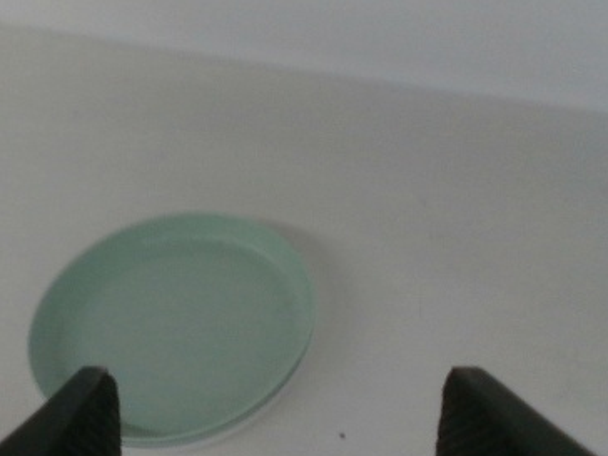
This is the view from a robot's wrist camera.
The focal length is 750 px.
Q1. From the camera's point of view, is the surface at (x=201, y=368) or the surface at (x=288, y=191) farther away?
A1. the surface at (x=288, y=191)

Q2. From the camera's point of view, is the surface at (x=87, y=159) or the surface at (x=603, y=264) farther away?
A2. the surface at (x=87, y=159)

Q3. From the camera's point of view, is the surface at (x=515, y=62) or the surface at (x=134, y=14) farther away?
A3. the surface at (x=134, y=14)

